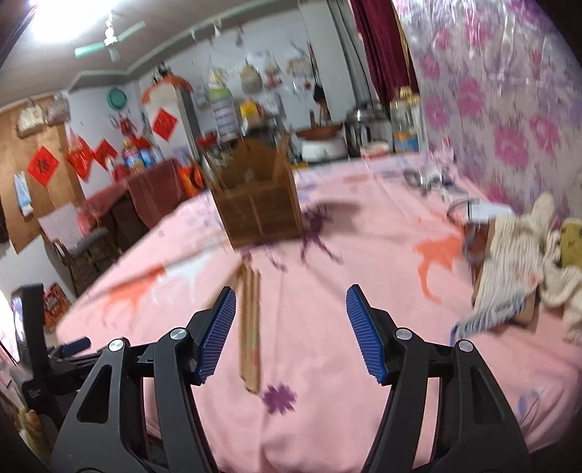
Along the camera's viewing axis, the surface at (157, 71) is 73.6 inches out.
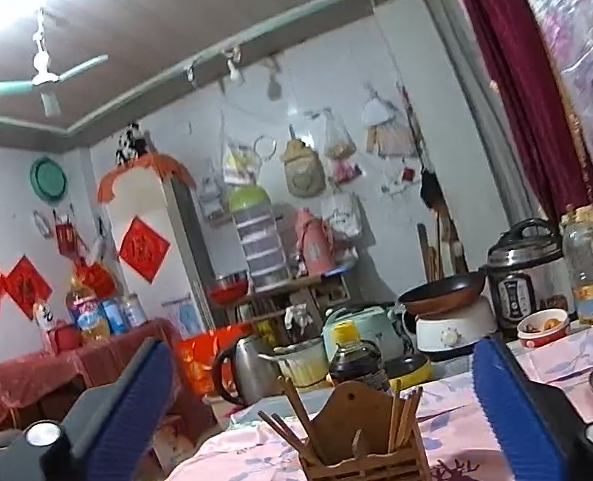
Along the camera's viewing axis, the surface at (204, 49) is 103.0 inches out.
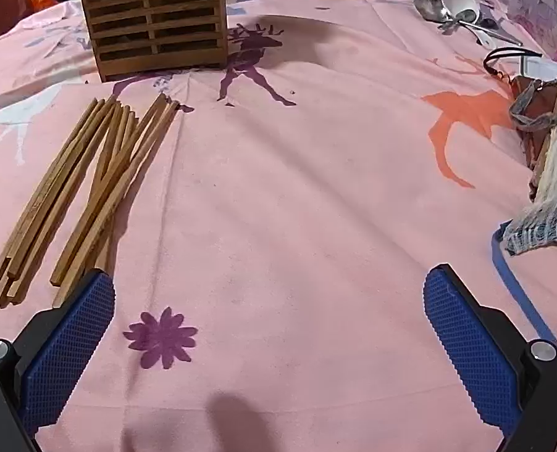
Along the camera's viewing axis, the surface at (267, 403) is 5.6 inches out.
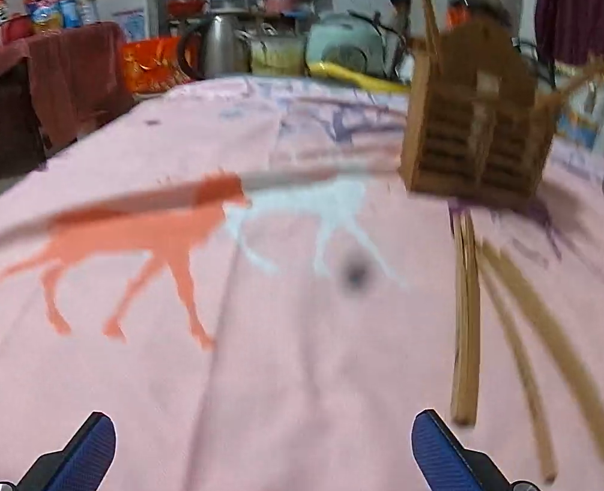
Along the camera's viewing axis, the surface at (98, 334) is 6.8 inches out.
